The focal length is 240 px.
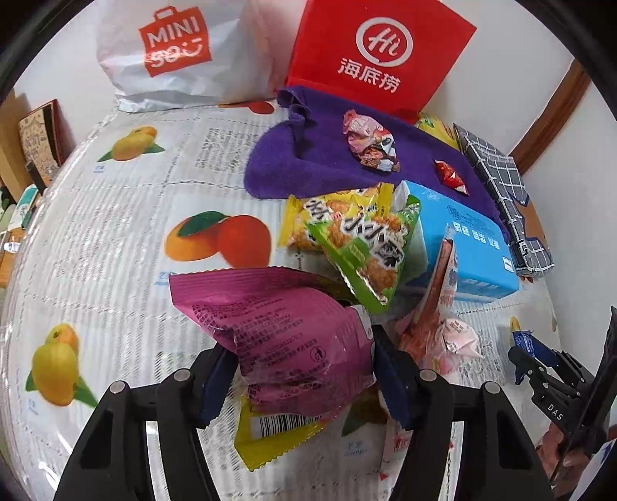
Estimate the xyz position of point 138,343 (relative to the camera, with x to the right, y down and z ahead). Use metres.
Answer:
(-0.106, 0.048, 0.120)

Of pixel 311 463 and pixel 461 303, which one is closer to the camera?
pixel 311 463

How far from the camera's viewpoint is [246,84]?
0.248 m

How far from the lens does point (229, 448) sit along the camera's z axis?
10.6 cm

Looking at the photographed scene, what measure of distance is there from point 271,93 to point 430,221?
309 millimetres

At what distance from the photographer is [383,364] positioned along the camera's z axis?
86mm

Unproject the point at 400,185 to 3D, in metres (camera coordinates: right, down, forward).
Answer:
(0.083, -0.071, 0.183)

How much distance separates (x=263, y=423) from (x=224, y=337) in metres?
0.043

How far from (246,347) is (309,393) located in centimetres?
3.0

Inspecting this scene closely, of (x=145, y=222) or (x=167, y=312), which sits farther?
(x=145, y=222)

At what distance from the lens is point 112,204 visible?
155 millimetres

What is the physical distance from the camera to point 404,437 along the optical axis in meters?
0.111

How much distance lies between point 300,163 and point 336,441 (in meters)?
0.207

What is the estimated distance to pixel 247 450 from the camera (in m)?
0.080

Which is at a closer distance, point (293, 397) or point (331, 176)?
point (293, 397)

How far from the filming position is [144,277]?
0.459 feet

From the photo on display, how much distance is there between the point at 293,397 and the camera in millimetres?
84
